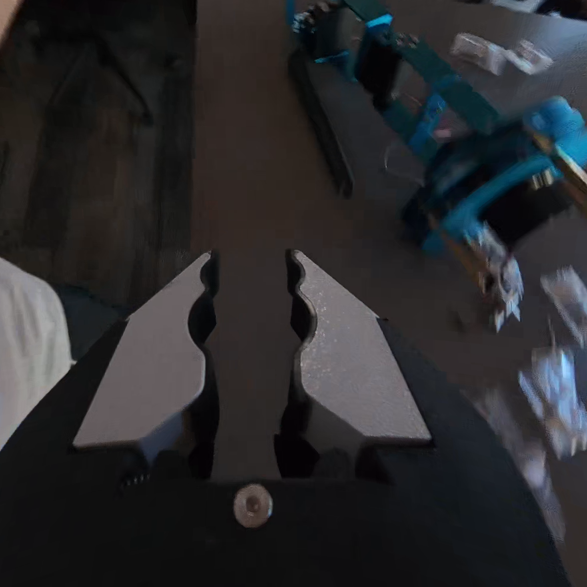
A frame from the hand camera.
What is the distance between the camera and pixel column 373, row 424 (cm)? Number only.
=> 6.9
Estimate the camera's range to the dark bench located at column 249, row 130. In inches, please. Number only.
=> 11.5
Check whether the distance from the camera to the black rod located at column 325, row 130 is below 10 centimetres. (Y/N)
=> N
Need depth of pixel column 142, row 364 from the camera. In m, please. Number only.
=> 0.077
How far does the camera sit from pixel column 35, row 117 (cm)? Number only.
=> 130.4
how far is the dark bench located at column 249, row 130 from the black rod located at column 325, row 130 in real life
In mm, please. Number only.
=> 71
